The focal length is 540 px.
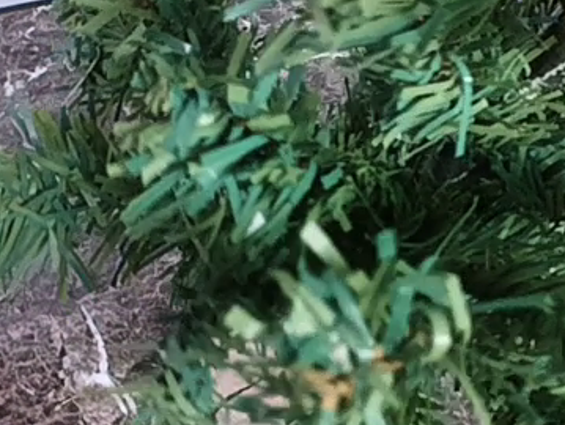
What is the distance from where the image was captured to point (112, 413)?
10.94 inches

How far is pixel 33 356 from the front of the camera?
281mm

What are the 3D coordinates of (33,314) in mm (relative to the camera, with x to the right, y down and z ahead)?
(-149, 58, 295)

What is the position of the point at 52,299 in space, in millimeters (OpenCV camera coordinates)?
(-140, 51, 304)

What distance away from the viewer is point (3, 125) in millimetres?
360

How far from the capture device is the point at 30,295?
0.30 m

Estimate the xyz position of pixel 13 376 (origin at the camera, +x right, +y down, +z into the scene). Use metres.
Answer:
(-0.154, 0.090, 0.270)

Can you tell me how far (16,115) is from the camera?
0.37 metres

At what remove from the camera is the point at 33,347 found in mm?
284

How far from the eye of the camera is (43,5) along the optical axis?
441mm

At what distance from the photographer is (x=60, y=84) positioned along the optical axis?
0.40m

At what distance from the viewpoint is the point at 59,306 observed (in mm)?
303
